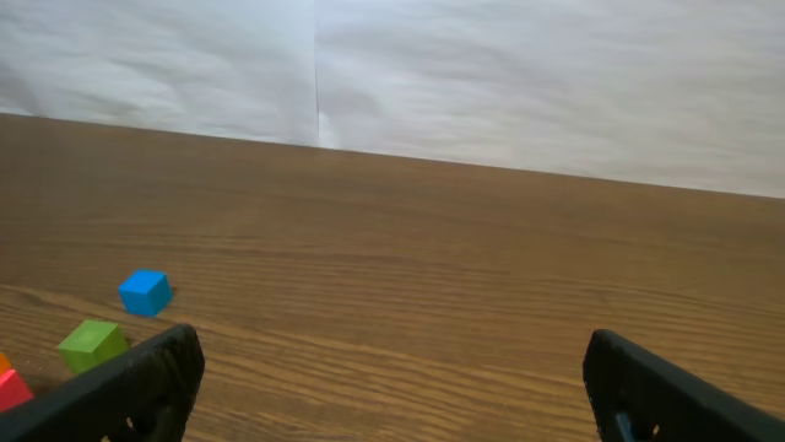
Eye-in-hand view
Moving the blue cube at pixel (145, 292) away from the photo's centre by pulling: which side is the puller on, right or left?
(A) left
(B) right
A
Would someone who claims the green cube at pixel (93, 343) lies left of the image centre be mistaken?
(A) no
(B) yes
A
